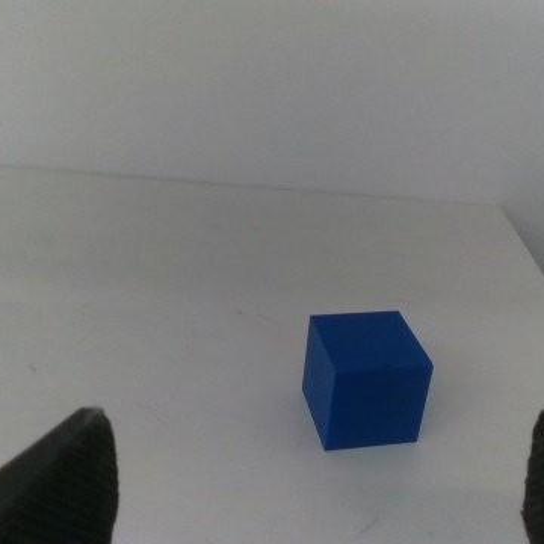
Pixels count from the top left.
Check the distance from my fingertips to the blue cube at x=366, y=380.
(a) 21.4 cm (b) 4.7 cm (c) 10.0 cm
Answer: (a)
